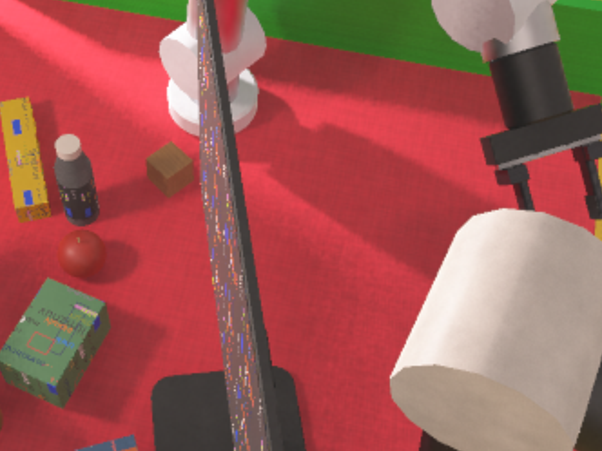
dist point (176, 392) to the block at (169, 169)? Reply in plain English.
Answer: The estimated distance from the block at (169, 169) to point (176, 392) is 29.9 cm.
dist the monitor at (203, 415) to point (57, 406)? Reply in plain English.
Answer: The estimated distance from point (57, 406) to the monitor at (203, 415) is 17.4 cm.
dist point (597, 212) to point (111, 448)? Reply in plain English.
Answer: The estimated distance from point (111, 448) to point (597, 212) is 55.2 cm.
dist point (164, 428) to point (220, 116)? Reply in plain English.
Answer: The estimated distance from point (220, 116) to point (164, 428) is 49.3 cm.
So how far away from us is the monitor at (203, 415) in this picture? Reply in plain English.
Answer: Seen from the camera, the monitor at (203, 415) lies at a depth of 106.5 cm.
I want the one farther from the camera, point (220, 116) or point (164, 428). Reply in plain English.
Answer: Out of point (220, 116) and point (164, 428), the one further from the camera is point (164, 428).
